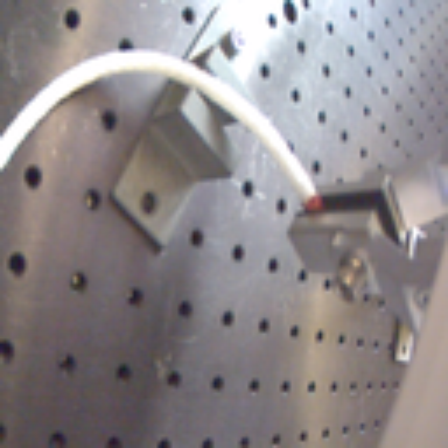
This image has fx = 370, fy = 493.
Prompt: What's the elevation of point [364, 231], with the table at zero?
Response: 3.3 inches.

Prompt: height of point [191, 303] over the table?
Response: 0.0 inches.

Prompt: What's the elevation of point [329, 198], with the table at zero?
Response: 2.3 inches.

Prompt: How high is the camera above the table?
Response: 5.6 inches.

